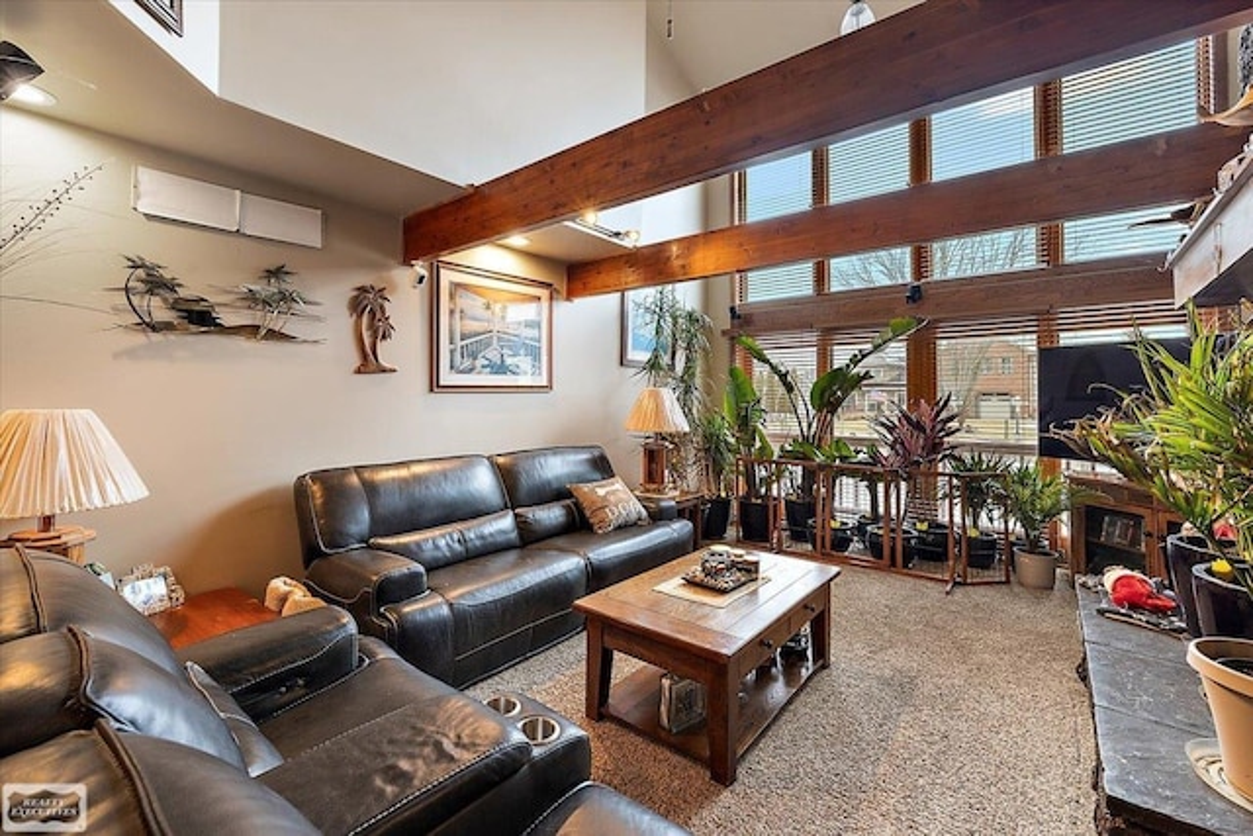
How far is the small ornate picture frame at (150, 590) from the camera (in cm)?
228.3
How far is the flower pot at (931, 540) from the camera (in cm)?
440.6
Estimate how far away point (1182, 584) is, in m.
1.433
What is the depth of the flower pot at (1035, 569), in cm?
380.1
